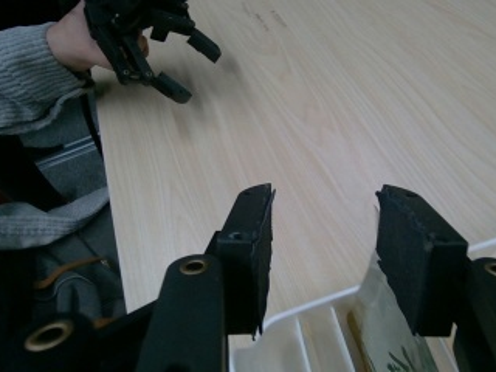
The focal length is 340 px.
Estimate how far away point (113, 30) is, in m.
0.348
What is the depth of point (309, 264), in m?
0.305
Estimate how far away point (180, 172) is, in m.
0.379
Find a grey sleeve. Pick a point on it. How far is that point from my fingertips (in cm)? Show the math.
Where the fingertips would meet: pixel (319, 205), depth ≈ 11.2 cm
Grey sleeve: pixel (20, 86), depth ≈ 39.4 cm
Ahead = object depth - fingertip depth = 39.4 - 11.2 = 28.2 cm
Right of the fingertips ≈ -32.9 cm
Down from the fingertips ≈ -12.4 cm
Total distance = sqrt(ahead^2 + right^2 + down^2) = sqrt(28.2^2 + (-32.9)^2 + (-12.4)^2) = 45.1 cm
